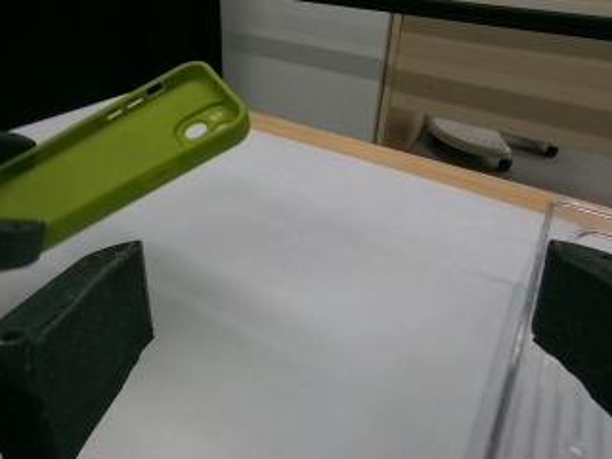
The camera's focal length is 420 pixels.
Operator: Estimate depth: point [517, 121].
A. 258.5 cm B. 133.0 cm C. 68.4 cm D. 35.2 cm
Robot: B
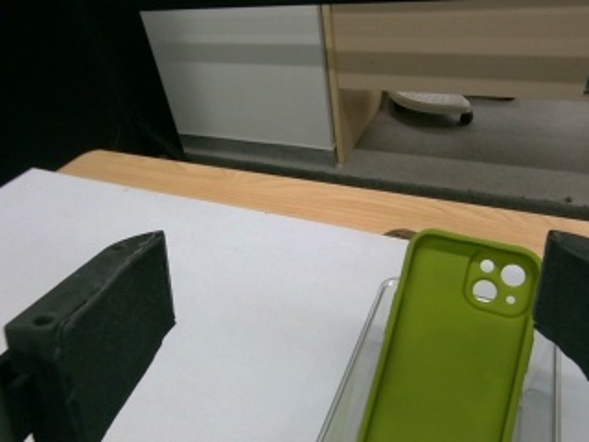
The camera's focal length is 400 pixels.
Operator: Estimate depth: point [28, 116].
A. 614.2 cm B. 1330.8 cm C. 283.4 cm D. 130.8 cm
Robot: D
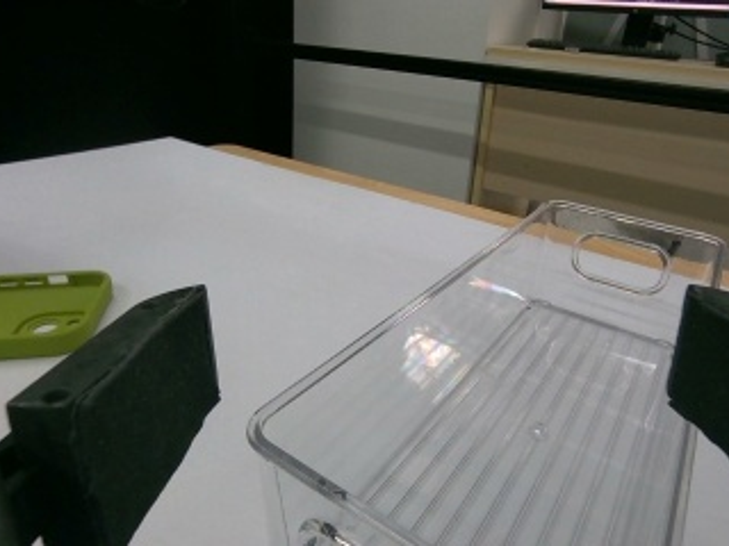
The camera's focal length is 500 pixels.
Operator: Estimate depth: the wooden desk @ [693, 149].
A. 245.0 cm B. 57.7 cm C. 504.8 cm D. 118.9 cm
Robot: D
